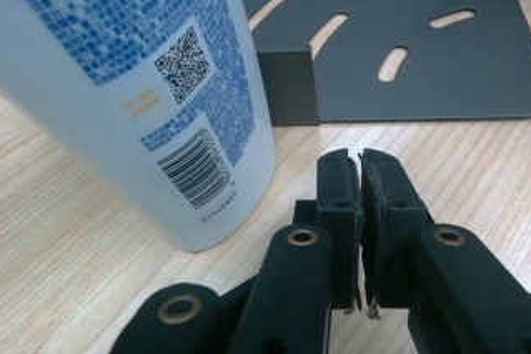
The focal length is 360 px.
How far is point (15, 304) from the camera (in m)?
0.12
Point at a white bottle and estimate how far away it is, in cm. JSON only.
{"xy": [114, 49], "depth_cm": 6.4}
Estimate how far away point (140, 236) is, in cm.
13.3
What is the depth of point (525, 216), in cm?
12.6
